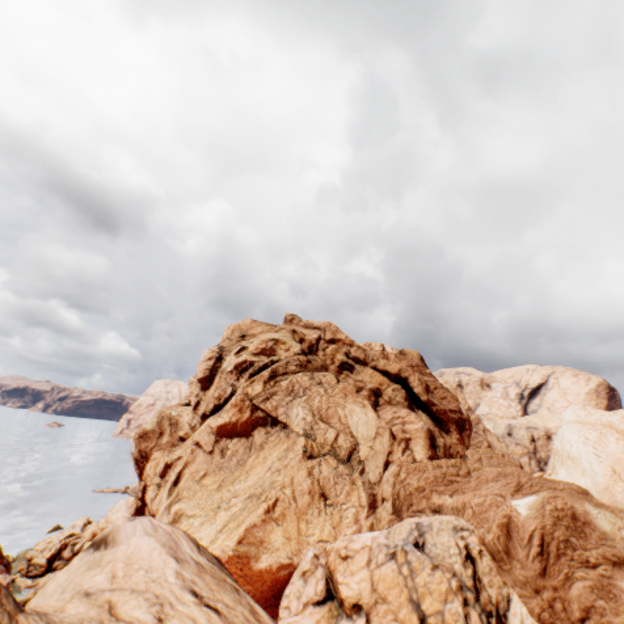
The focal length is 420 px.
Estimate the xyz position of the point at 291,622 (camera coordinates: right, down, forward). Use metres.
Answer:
(-1.15, 18.61, 23.98)

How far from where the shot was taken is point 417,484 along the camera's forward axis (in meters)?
32.8

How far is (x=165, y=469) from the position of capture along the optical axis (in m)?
36.1

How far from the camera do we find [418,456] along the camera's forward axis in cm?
3825

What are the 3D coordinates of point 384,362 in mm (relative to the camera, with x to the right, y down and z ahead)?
(8291, 6204, 46423)

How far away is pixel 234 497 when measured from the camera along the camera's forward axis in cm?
3246

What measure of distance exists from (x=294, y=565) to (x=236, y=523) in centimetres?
504

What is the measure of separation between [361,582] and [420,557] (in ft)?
12.5

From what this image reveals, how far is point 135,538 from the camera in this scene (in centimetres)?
457

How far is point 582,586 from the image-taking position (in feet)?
71.1

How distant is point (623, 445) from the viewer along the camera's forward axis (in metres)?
32.1

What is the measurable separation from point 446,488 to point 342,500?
815 centimetres

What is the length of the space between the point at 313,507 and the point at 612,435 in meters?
25.7

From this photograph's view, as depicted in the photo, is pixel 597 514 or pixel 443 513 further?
pixel 443 513

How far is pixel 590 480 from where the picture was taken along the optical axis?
31.6 meters

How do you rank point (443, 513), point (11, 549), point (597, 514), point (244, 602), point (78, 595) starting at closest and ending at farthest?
point (78, 595)
point (244, 602)
point (597, 514)
point (443, 513)
point (11, 549)

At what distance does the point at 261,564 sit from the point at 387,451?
557 inches

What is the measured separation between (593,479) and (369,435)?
718 inches

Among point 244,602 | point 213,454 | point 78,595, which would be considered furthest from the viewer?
point 213,454

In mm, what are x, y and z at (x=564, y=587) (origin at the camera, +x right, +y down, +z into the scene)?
(14199, 15736, 21967)

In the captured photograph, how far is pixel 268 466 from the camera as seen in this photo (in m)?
33.9

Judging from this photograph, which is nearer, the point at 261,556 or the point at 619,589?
the point at 619,589

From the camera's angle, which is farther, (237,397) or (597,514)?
(237,397)
